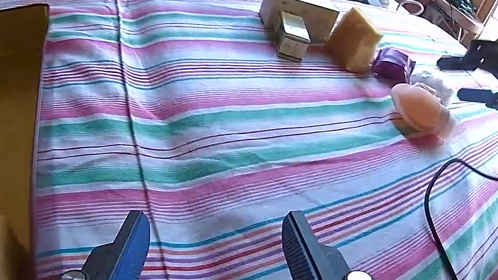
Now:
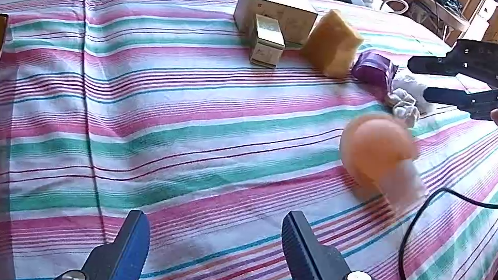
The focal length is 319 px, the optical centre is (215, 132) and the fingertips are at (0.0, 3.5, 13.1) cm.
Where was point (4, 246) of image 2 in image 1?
[50, 217]
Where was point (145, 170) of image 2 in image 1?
[186, 149]
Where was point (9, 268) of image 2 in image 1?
[54, 239]
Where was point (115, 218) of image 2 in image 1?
[158, 192]
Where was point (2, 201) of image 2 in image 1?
[47, 176]
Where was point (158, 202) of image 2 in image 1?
[200, 177]
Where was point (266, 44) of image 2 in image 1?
[293, 39]
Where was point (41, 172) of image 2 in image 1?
[84, 150]
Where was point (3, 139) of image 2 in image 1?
[45, 120]
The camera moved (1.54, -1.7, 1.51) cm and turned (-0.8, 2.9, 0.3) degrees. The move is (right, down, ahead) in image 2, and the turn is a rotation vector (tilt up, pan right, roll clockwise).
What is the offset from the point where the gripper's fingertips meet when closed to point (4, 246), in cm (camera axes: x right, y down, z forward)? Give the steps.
Same point in image 1: (50, 217)
Lens distortion: too large to triangulate
Depth ~ 13.5 cm
Right of the camera ~ -11.2 cm
Down from the camera ~ 6.1 cm
Offset = (right, down, depth) - fingertips = (-11.2, 6.1, 13.5) - (0.0, 3.5, 13.1) = (-11.2, 2.6, 0.4) cm
If I closed now, would that point be between the fingertips? no
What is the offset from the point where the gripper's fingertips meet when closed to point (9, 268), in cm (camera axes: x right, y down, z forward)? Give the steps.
Same point in image 1: (54, 239)
Lens distortion: too large to triangulate
Depth ~ 13.2 cm
Right of the camera ~ -11.0 cm
Down from the camera ~ 7.3 cm
Offset = (right, down, depth) - fingertips = (-11.0, 7.3, 13.2) - (0.0, 3.5, 13.1) = (-11.0, 3.8, 0.1) cm
If I closed now, would that point be between the fingertips? no
